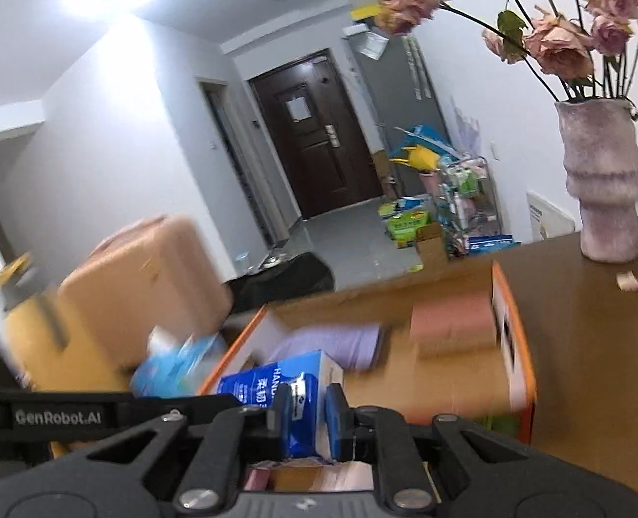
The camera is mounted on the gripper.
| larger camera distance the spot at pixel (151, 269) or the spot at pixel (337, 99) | the spot at pixel (337, 99) |
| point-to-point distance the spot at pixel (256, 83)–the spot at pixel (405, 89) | 2.50m |
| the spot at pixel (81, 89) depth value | 2.50m |
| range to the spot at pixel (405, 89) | 2.66m |
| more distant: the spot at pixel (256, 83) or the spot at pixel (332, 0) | the spot at pixel (256, 83) |
